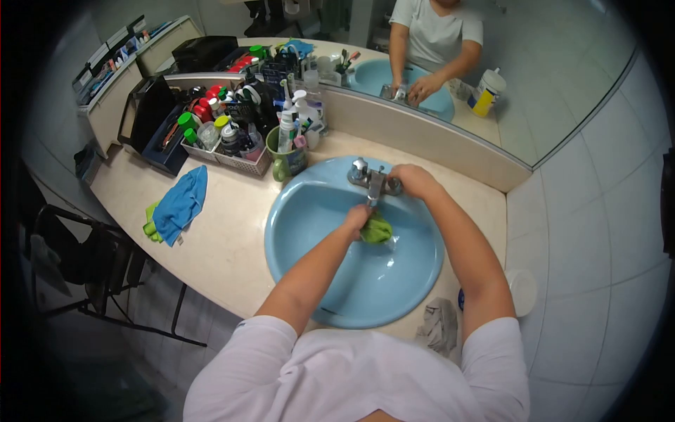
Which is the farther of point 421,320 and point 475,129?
point 475,129

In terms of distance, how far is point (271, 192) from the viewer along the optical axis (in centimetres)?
57.0

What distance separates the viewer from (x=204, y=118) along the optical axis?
1.790 ft

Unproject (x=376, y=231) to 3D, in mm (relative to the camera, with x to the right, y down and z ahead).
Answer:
(70, 72, 542)

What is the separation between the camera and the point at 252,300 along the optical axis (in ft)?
1.479

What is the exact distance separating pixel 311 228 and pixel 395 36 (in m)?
0.839

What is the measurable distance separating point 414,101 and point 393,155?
0.720 feet

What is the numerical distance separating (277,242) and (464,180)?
0.599 metres

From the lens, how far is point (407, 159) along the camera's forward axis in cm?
64.1

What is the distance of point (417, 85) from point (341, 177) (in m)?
0.410

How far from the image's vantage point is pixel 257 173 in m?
0.568

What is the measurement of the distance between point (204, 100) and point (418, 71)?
92.6 cm

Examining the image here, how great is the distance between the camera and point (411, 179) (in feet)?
1.399

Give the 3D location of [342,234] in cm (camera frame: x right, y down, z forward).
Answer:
(-1.4, 6.8, 46.0)

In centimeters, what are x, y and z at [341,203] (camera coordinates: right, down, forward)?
(-1.8, 0.3, 59.4)

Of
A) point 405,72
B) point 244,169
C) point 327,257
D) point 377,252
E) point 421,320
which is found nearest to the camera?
point 327,257

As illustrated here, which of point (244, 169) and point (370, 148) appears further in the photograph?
point (370, 148)

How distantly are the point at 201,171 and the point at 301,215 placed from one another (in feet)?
1.221

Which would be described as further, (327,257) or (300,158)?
(300,158)

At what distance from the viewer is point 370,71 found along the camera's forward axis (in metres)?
0.831

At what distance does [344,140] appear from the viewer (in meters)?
0.651

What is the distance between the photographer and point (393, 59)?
743 mm

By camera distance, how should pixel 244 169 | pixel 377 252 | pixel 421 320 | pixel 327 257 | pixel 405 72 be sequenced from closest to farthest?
pixel 327 257 → pixel 421 320 → pixel 244 169 → pixel 377 252 → pixel 405 72
